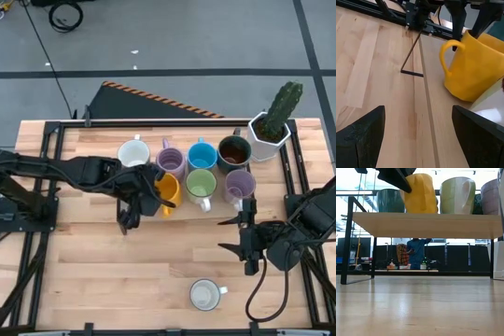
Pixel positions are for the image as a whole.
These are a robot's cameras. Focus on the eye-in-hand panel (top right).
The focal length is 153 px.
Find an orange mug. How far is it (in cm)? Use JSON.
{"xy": [477, 65], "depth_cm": 22.1}
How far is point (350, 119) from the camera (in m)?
0.344
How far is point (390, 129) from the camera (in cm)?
36.2
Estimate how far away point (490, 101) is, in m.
0.177
